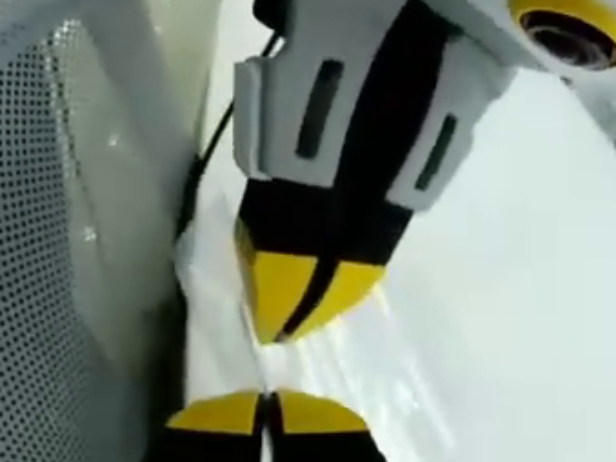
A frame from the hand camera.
Checking: how far is the surface at 535,330 from my camera right now?
Roughly 0.314 meters.
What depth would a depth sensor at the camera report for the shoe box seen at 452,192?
I can't spot any shoe box.
